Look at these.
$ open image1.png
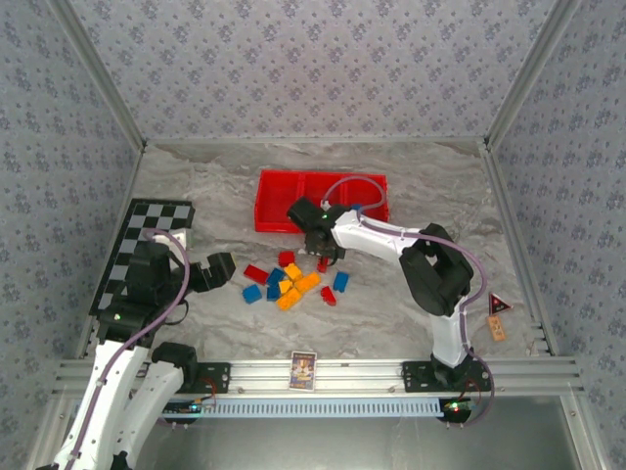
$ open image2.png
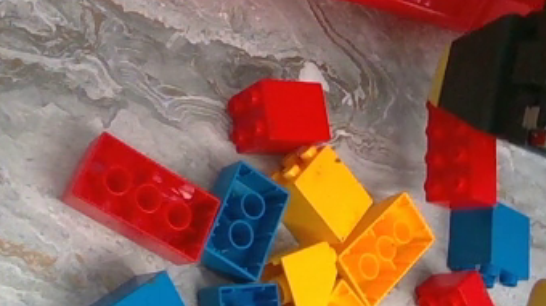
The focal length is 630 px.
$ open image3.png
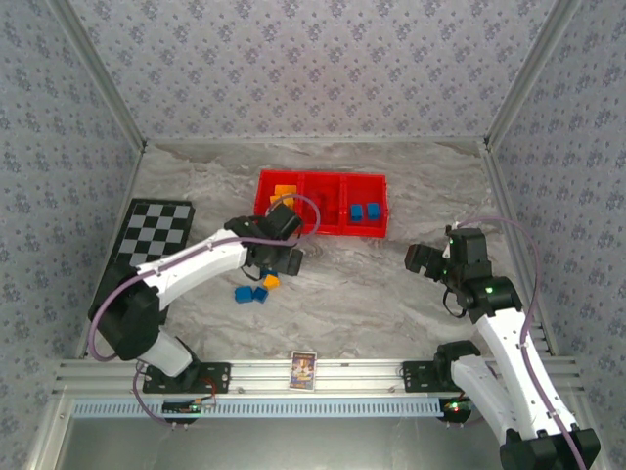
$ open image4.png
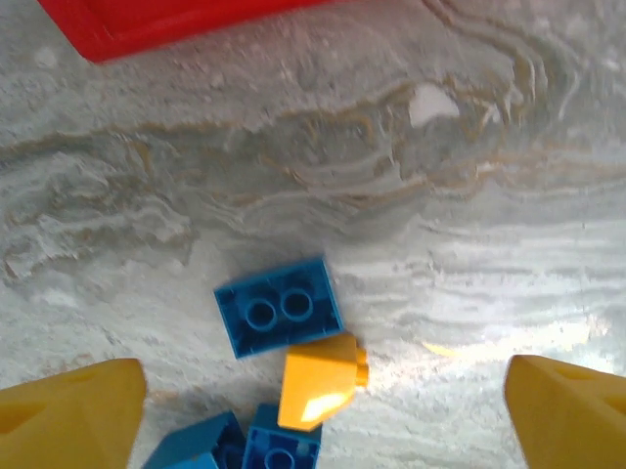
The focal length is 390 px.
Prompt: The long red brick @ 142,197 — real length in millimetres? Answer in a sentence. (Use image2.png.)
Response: Along its longest axis, the long red brick @ 142,197 measures 67 mm.

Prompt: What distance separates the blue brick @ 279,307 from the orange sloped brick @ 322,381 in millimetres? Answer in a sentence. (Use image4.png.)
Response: The segment joining the blue brick @ 279,307 and the orange sloped brick @ 322,381 has a length of 36 mm.

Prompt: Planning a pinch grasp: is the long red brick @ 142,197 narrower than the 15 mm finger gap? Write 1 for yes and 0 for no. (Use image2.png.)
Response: 0

